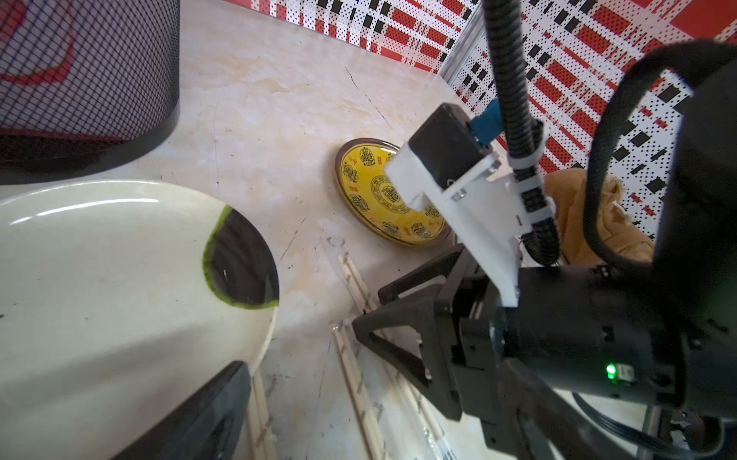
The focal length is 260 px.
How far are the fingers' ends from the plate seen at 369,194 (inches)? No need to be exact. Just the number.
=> 8
